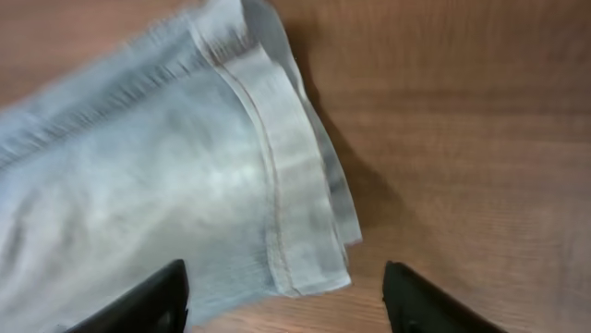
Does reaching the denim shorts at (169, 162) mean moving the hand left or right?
left
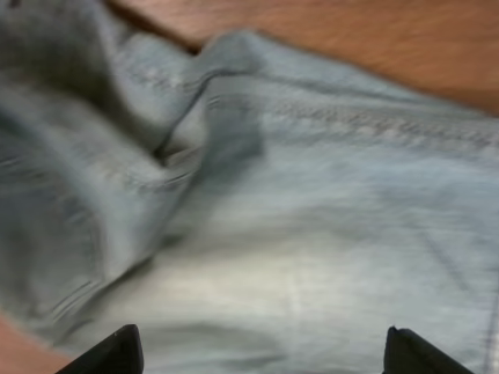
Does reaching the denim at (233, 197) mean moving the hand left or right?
left
